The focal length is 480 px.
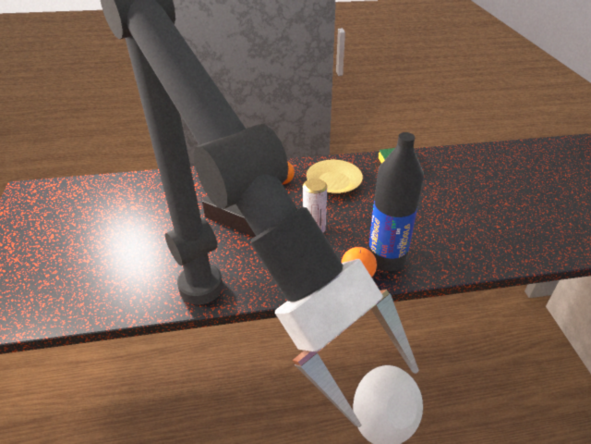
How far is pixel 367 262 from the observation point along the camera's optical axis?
97.1 cm

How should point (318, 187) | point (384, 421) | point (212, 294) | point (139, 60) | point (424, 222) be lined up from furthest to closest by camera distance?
point (424, 222) → point (318, 187) → point (212, 294) → point (139, 60) → point (384, 421)

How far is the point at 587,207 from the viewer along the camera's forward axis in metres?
1.19

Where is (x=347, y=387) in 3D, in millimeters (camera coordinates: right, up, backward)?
(199, -627, -1816)

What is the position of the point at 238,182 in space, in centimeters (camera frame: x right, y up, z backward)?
(-5.5, 3.8, -46.7)

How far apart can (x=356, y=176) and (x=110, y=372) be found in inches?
50.41

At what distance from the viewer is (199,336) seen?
2.00m

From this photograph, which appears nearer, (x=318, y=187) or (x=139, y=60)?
(x=139, y=60)

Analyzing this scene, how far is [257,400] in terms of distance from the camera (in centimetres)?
178.7

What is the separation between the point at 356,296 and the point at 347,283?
16 millimetres

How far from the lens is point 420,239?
1.11m

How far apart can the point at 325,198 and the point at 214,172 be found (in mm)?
607

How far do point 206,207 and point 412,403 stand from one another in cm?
76.3

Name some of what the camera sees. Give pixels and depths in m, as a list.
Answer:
- can [316, 200]: 1.044 m
- plate [336, 175]: 1.294 m
- bottle [395, 204]: 0.912 m
- bowl [388, 405]: 0.491 m

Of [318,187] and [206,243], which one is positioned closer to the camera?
[206,243]

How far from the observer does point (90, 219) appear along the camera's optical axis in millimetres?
1174

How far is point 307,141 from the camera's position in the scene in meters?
2.78

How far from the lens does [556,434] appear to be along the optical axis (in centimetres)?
166.0
